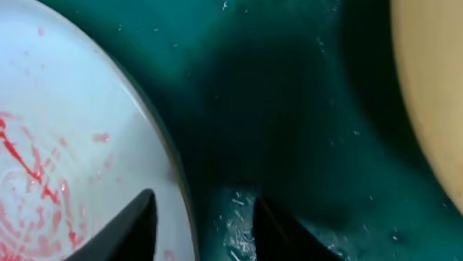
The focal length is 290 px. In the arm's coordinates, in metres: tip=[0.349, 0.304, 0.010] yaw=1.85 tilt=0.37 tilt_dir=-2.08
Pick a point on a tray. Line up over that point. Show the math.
Tray: at (277, 120)
Spot straight below the gripper: (210, 193)
Error right in the image ~ 0.023 m
Error up in the image ~ 0.028 m
Image right, in the arm's axes = (cos(yaw), sin(yaw)) = (cos(1.85), sin(1.85)) = (-0.276, 0.961)
Image up, in the arm's axes = (-sin(yaw), cos(yaw)) = (-0.961, -0.276)
Move = error right * image right + error up * image up = 0.023 * (-0.276, 0.961) + 0.028 * (-0.961, -0.276) = (-0.033, 0.014) m
Target = tip + move = (0.349, 0.304) + (-0.033, 0.014) = (0.316, 0.318) m
Length of the move = sqrt((-0.033)**2 + 0.014**2) = 0.036 m
Already lined up (within 0.02 m)? 0.036 >= 0.02, so no
